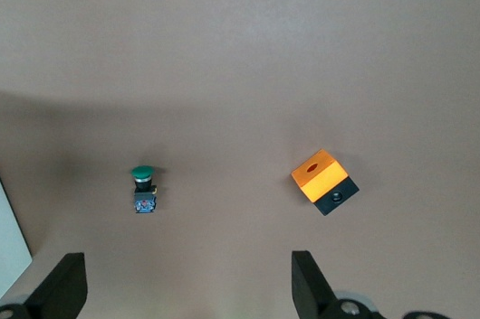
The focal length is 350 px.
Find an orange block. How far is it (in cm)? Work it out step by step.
Location: (321, 173)
Opposite edges: (301, 189), (337, 161)
Size in the image = √((337 − 301)² + (189 − 161)²) = 46 px
True size ≈ 7.2 cm
Depth = focal length × true size ÷ size in the image = 350 × 7.2 ÷ 46 = 54.8 cm
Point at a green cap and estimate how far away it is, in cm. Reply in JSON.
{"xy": [141, 172], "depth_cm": 60.8}
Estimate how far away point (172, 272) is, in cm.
68.1
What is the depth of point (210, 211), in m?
0.652
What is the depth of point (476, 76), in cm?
58.9
